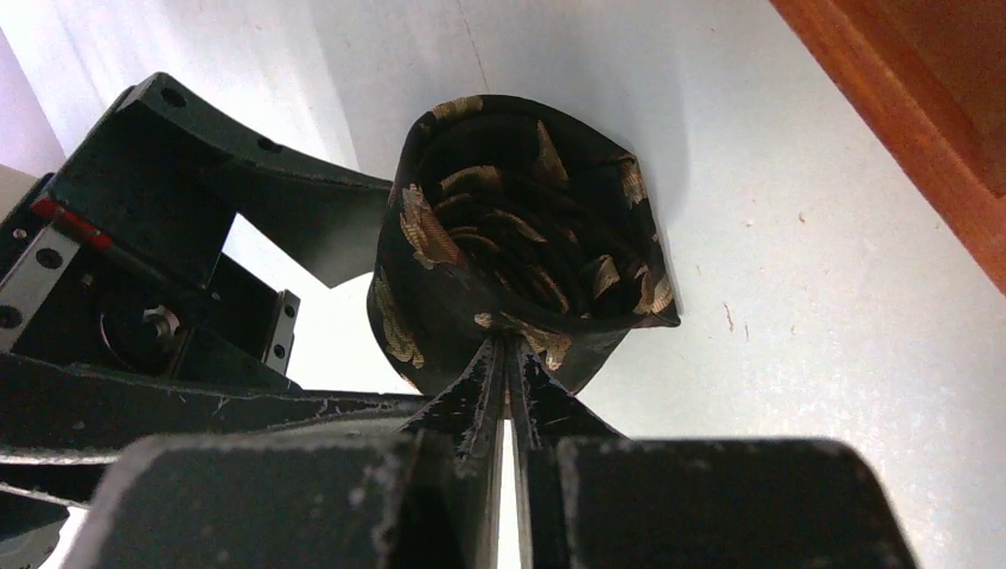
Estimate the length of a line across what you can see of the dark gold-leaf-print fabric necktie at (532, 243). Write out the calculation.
Actual span: about 8.6 cm
Endpoints: (379, 246), (659, 241)
Apparent span = sqrt((659 - 379)^2 + (246 - 241)^2) = 280 px
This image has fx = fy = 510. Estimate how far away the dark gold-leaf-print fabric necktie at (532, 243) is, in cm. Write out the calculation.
Depth = focal length * actual span / apparent span = 510 * 8.6 / 280 = 15.7 cm
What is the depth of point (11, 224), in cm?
13.7
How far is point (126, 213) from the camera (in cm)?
15.4
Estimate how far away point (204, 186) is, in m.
0.181
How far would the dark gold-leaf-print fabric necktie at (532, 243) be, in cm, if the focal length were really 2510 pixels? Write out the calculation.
Depth = focal length * actual span / apparent span = 2510 * 8.6 / 280 = 77.1 cm
